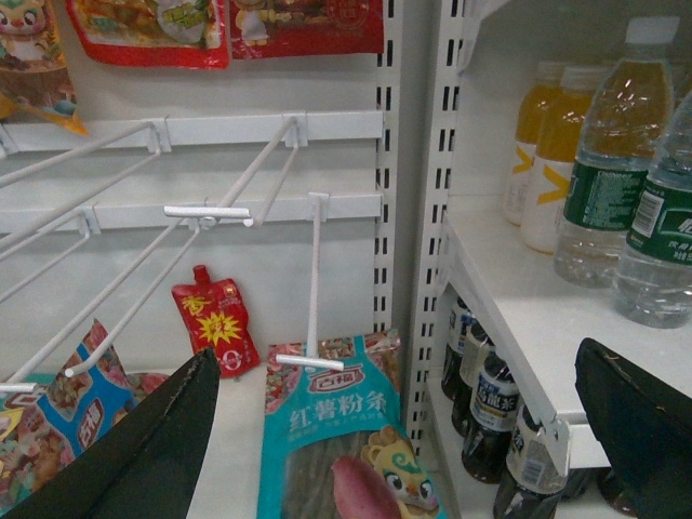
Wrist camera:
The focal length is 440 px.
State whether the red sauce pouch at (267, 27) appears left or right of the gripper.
Left

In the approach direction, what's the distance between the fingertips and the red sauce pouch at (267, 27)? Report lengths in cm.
40.0 cm

